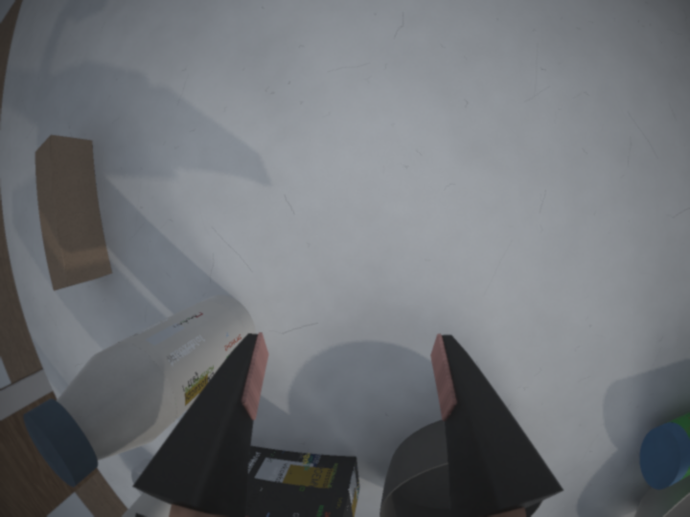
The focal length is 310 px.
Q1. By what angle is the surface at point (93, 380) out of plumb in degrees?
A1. 18°.

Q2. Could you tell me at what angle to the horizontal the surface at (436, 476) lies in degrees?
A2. 0°.

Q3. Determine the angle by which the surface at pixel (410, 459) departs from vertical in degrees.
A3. 3°.

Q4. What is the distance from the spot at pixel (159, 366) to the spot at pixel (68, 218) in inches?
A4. 6.3 inches.

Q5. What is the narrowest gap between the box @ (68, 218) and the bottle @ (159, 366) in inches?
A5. 3.6 inches.

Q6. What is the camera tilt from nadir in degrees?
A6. 13°.

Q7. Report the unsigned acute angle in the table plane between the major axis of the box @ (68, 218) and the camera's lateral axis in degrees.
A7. 77°.

